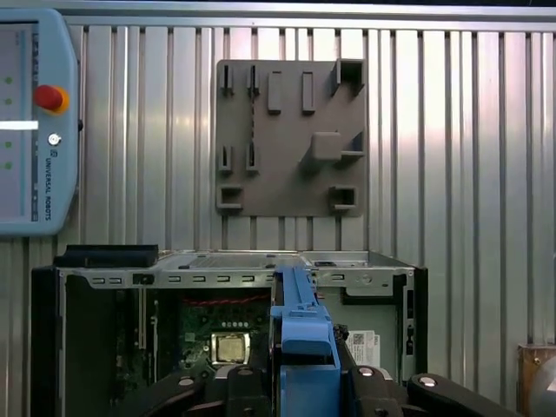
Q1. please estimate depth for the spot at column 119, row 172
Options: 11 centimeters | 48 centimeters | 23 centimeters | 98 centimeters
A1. 48 centimeters

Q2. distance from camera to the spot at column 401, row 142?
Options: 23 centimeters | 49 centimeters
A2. 49 centimeters

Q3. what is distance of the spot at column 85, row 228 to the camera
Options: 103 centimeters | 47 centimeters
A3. 47 centimeters

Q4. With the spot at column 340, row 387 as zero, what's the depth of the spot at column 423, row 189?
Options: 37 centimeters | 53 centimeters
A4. 37 centimeters

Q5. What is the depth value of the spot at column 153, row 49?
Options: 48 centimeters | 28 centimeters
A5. 48 centimeters

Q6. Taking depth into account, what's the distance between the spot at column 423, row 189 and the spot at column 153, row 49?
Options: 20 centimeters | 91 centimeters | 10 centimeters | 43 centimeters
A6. 43 centimeters

